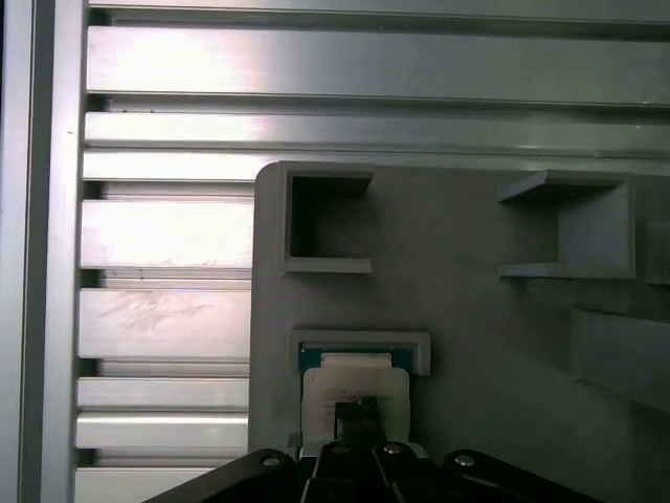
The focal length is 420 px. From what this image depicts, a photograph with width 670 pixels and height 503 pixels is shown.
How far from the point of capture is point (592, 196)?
0.16 m

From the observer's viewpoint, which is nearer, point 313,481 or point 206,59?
point 313,481

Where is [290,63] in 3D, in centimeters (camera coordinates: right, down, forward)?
(-2.0, -8.9, 19.1)

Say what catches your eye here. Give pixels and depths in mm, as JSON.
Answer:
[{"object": "cpu", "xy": [352, 380], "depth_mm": 163}]

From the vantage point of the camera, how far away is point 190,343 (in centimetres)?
18.6

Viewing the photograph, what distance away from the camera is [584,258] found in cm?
16.6

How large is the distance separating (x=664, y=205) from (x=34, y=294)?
28.8cm

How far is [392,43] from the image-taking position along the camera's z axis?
192mm

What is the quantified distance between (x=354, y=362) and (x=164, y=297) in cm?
9.0

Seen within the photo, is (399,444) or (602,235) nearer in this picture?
(399,444)

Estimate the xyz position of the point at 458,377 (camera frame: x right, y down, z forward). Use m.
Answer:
(0.055, 0.053, 0.181)

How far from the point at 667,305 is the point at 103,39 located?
28.4cm

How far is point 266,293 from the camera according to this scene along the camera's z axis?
0.18 m

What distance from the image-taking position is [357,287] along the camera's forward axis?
18.1 centimetres

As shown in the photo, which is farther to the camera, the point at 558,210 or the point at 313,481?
the point at 558,210

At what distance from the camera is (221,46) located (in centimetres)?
19.0

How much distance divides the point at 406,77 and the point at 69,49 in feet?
0.51

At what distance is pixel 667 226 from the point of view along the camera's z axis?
178 mm
